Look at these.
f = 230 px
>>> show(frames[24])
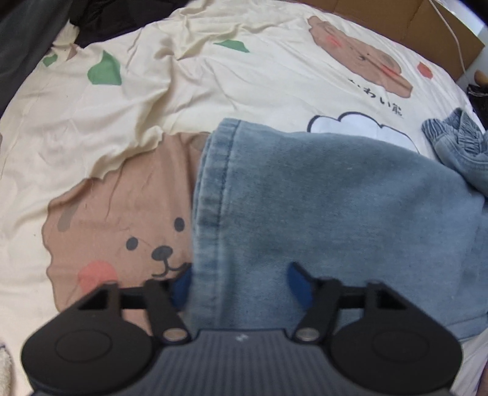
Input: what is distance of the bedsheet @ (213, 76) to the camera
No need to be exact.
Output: Looking through the camera, the bedsheet @ (213, 76) is about 20 centimeters away.
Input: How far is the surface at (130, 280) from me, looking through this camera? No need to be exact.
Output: The estimated depth of the surface at (130, 280) from the camera is 13 centimeters.
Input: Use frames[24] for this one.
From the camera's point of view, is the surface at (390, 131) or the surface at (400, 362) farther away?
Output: Of the surface at (400, 362) and the surface at (390, 131), the more distant from the viewpoint is the surface at (390, 131).
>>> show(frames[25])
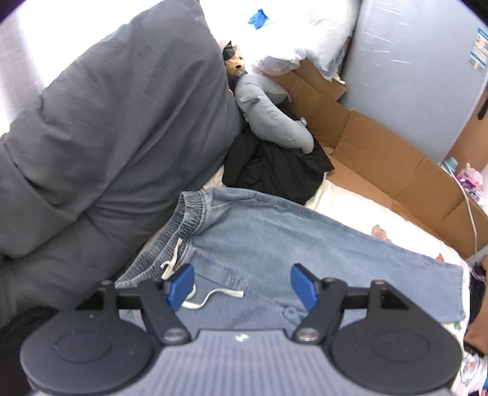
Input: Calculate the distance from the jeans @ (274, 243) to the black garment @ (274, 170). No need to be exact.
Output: distance from the jeans @ (274, 243) to the black garment @ (274, 170) is roughly 18 centimeters
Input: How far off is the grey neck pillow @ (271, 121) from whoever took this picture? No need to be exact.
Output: Along the camera's viewing axis, the grey neck pillow @ (271, 121) is 50 centimeters out.
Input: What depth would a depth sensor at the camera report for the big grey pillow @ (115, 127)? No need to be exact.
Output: The z-distance from the camera to the big grey pillow @ (115, 127) is 29 centimeters.
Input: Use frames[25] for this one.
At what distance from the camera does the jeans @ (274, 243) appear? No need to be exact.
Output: By my estimate, the jeans @ (274, 243) are 49 centimeters from the camera.
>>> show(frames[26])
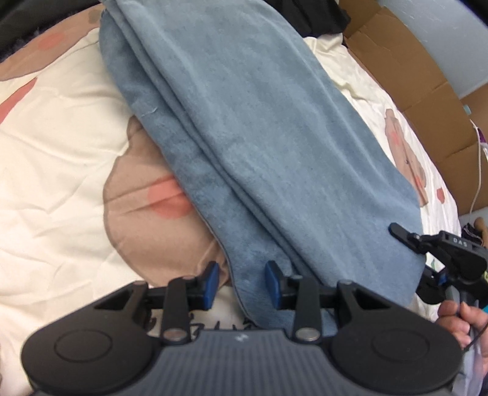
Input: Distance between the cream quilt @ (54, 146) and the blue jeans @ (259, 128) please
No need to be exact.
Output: The straight-line distance between the cream quilt @ (54, 146) and the blue jeans @ (259, 128) is 18 centimeters.
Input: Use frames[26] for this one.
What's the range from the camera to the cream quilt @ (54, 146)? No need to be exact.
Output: By my estimate, the cream quilt @ (54, 146) is 13 centimeters from the camera.
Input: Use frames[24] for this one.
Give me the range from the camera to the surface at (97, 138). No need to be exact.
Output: The surface at (97, 138) sits 15 centimeters from the camera.
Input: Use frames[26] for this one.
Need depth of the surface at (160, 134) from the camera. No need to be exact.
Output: Seen from the camera, the surface at (160, 134) lies at a depth of 16 centimeters.
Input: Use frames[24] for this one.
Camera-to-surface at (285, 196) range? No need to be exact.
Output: The range from the camera to the surface at (285, 196) is 14 centimeters.
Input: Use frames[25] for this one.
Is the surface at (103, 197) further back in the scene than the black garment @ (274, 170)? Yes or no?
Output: no
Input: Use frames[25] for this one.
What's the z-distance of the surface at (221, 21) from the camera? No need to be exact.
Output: The distance from the camera to the surface at (221, 21) is 39 centimeters.
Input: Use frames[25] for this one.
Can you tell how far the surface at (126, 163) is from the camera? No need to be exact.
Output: The surface at (126, 163) has a depth from the camera of 34 centimeters.
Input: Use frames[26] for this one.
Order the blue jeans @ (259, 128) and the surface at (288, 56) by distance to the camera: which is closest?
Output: Comparing how far the blue jeans @ (259, 128) and the surface at (288, 56) are from the camera, the nearer is the blue jeans @ (259, 128).
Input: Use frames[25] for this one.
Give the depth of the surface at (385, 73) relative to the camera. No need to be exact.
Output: The distance between the camera and the surface at (385, 73) comes out to 47 centimeters.
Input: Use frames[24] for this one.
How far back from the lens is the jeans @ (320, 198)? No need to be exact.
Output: The range from the camera to the jeans @ (320, 198) is 14 centimeters.
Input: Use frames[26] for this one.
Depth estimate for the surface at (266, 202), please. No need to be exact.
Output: The camera is separated from the surface at (266, 202) by 16 centimeters.
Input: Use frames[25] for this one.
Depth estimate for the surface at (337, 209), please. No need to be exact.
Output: The distance from the camera to the surface at (337, 209) is 60 centimeters.
